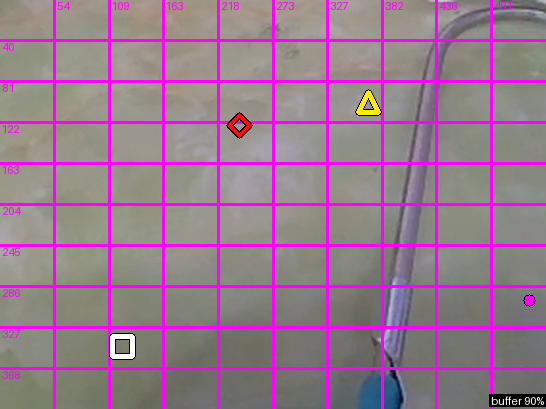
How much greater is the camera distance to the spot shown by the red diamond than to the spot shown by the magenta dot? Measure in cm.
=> 3.7 centimeters
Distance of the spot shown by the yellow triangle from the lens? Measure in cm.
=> 21.6 centimeters
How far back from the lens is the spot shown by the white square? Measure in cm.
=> 17.6 centimeters
